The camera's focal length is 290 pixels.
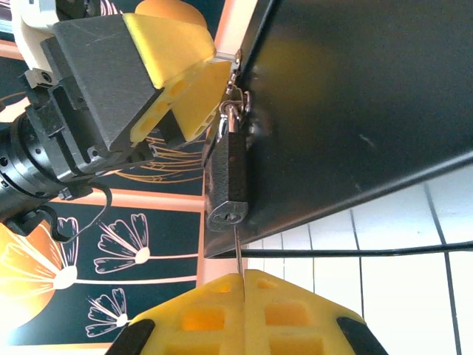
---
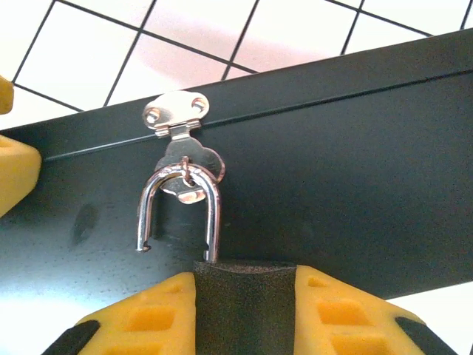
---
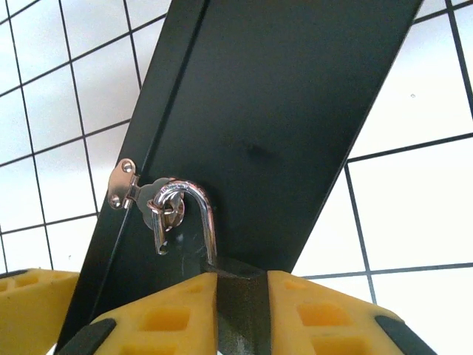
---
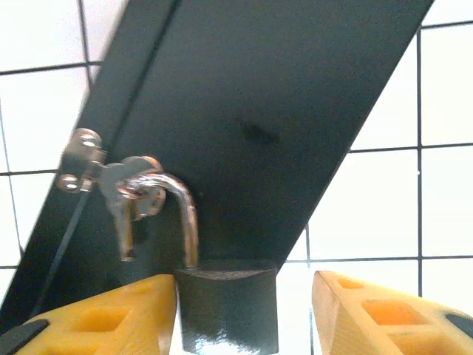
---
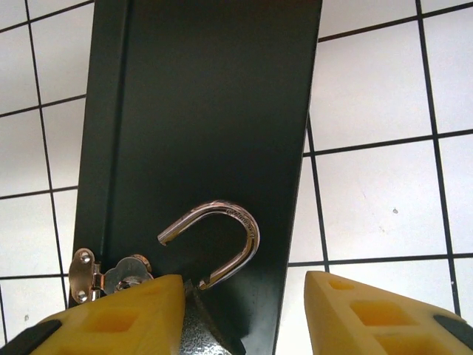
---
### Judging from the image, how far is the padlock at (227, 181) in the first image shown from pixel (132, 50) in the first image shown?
2.9 inches

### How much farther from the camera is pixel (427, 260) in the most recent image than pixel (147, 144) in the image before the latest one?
5.8 inches

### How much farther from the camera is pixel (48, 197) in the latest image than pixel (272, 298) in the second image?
10.3 inches

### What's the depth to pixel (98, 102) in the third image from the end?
14.2 inches

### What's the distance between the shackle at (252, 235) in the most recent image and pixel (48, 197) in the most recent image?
13.1 inches

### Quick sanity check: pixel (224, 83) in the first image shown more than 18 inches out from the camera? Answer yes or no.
no

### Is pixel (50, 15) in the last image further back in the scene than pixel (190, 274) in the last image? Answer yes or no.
yes

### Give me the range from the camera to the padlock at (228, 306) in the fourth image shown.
3.2 inches

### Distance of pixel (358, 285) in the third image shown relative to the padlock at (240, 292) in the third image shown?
8.4 inches

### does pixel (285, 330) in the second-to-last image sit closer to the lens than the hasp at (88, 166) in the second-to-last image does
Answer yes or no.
no

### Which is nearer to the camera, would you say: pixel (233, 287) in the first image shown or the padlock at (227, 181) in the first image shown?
pixel (233, 287) in the first image shown

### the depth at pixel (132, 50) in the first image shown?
4.9 inches

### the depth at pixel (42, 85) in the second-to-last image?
11.2 inches

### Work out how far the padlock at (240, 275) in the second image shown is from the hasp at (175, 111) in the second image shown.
2.3 inches

